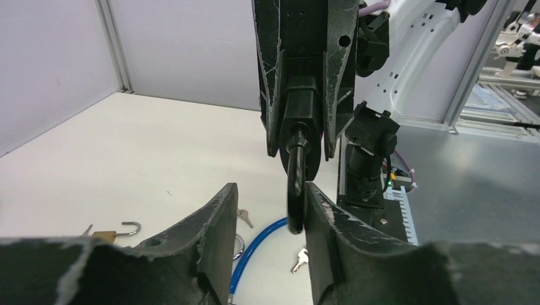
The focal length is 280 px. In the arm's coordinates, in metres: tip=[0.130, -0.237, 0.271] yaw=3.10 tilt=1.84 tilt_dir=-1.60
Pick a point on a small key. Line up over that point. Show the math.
Small key: at (244, 217)
Where the gripper would land: below the image
Error right in the image ≈ -0.043 m
Error up in the image ≈ 0.210 m
Image right, in the arm's axes = (cos(yaw), sin(yaw)) = (cos(3.10), sin(3.10)) = (-0.999, 0.042)
Image up, in the arm's axes = (-sin(yaw), cos(yaw)) = (-0.042, -0.999)
Move = error right · image right + error up · image up = -0.043 · (-0.999, 0.042) + 0.210 · (-0.042, -0.999) = (0.034, -0.212) m
Goal = tip + move = (0.130, -0.237) + (0.034, -0.212) = (0.164, -0.449) m
Distance to move = √(0.034² + (-0.212)²) = 0.215 m
Already lined up (within 0.02 m)? 0.215 ≥ 0.02, so no
